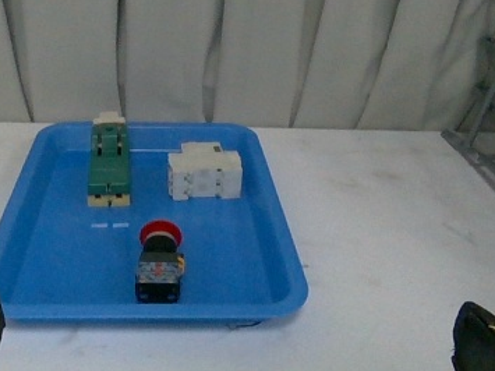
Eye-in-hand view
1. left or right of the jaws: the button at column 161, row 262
left
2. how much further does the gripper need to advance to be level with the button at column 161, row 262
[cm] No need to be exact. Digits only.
28
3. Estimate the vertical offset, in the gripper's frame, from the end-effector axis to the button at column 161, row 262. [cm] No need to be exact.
21 down
